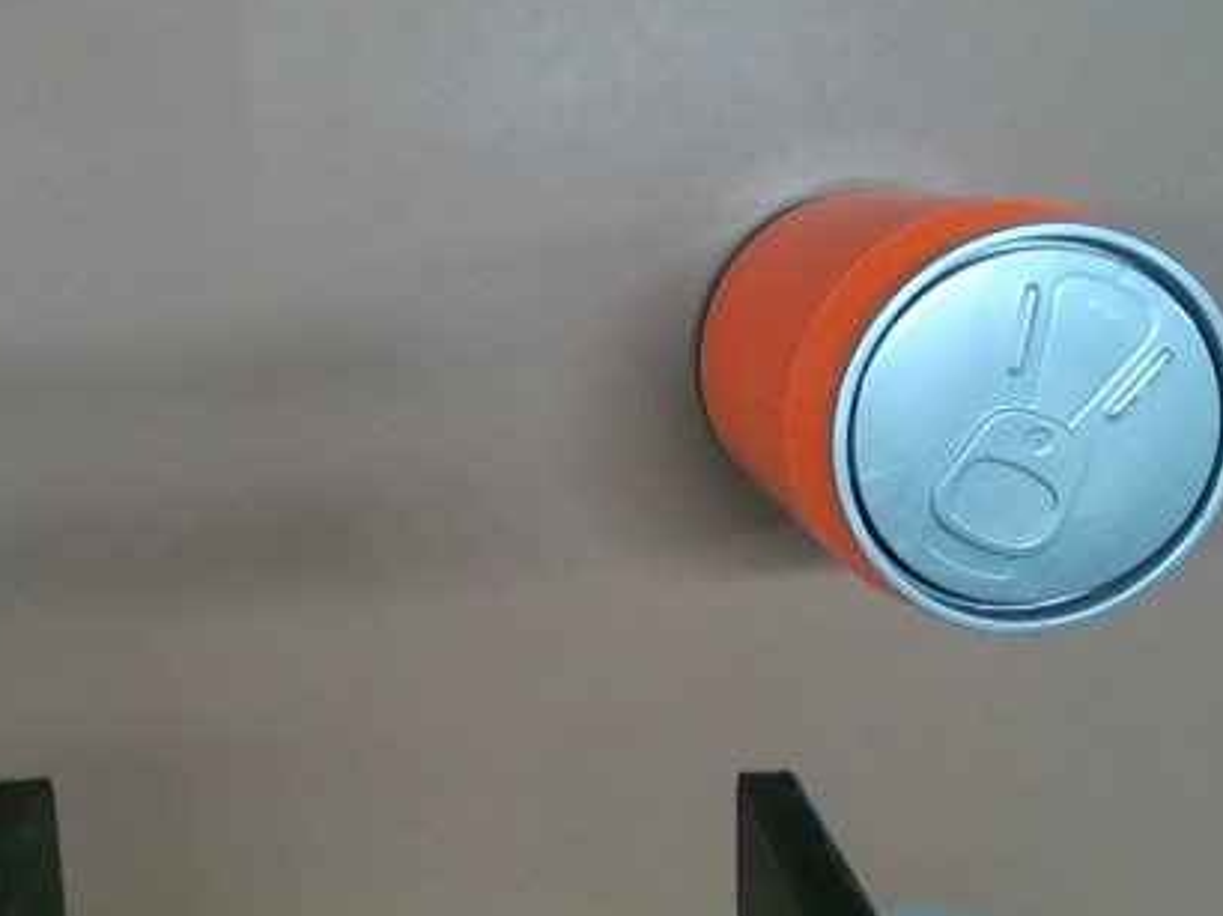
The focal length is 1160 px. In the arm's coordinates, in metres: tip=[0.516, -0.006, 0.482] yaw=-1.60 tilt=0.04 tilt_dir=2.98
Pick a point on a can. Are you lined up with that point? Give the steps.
Can: at (982, 389)
Where the gripper would land: (452, 339)
Error right in the image: about 0.209 m
Error up in the image: about 0.005 m (as if seen from straight overhead; perspective puts the point's pixel below the landing spot)
Image right, in the arm's axes = (cos(yaw), sin(yaw)) = (cos(-1.60), sin(-1.60)) = (-0.029, -1.000)
Image up, in the arm's axes = (-sin(yaw), cos(yaw)) = (1.000, -0.029)
Move = error right * image right + error up * image up = 0.209 * (-0.029, -1.000) + 0.005 * (1.000, -0.029) = (-0.001, -0.209) m
Goal = tip + move = (0.516, -0.006) + (-0.001, -0.209) = (0.515, -0.215) m
Distance to move = sqrt((-0.001)^2 + (-0.209)^2) = 0.209 m
Lined up (within 0.02 m)? 0.209 >= 0.02, so no
